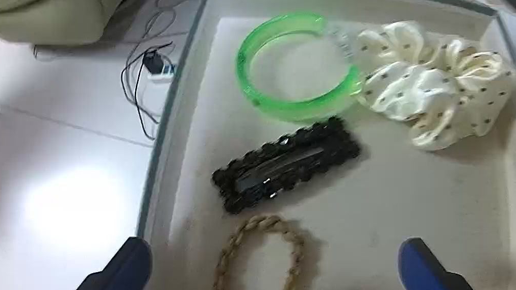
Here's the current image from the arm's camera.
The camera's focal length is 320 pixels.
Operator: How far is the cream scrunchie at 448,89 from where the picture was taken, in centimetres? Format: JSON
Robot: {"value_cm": 14.5}
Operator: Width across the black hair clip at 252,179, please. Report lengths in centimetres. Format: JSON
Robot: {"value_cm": 2.6}
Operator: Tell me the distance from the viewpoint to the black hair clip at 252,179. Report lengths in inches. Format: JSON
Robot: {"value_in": 6.5}
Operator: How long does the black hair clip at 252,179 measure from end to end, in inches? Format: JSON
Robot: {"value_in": 3.1}
